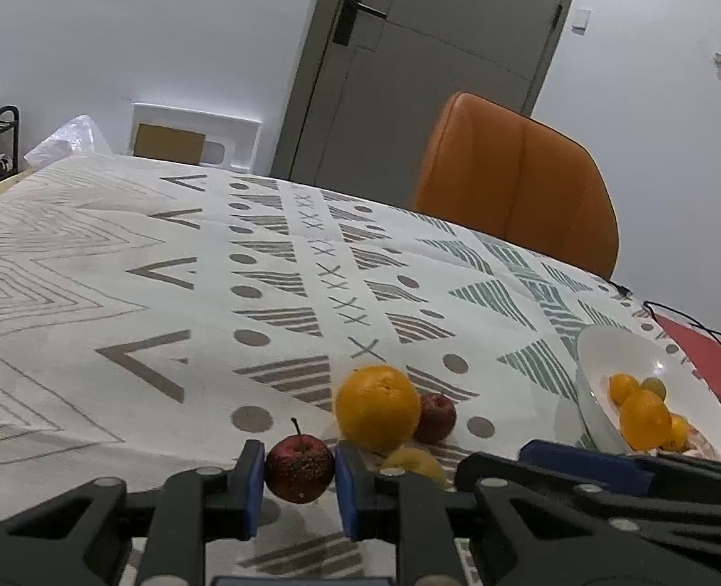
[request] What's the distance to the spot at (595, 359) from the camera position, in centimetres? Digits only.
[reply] 31.0
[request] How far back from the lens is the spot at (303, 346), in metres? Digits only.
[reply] 0.239
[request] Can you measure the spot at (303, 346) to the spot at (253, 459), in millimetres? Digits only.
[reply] 125
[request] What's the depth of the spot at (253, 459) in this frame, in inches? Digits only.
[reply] 4.5
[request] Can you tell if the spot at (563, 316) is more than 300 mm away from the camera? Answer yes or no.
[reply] Yes
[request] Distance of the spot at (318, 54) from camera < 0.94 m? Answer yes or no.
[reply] No
